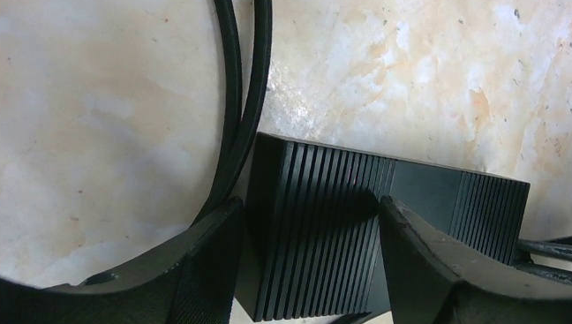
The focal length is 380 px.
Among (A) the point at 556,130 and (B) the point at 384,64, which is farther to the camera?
(A) the point at 556,130

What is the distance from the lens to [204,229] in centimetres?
11.0

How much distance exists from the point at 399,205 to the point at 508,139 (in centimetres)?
12.8

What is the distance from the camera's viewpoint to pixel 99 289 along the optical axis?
2.52 inches

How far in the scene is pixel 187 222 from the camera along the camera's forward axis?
149 millimetres

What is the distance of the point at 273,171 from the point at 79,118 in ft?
0.216

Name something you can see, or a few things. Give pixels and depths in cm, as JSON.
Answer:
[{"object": "switch", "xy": [442, 197], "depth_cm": 16.2}]

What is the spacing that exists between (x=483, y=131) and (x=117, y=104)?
18.2 cm

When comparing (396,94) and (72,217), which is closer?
(72,217)

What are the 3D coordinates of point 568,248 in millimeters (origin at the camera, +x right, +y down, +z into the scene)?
(156, 48, 200)

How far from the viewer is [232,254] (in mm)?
129

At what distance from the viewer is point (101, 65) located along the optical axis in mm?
129

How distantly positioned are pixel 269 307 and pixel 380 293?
0.164 ft

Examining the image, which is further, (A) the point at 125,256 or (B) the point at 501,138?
(B) the point at 501,138

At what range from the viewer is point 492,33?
0.197 meters

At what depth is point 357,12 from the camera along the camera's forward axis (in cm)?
16.4

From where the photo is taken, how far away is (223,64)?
14.5 cm

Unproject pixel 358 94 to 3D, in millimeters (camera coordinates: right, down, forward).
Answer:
(33, -31, 170)
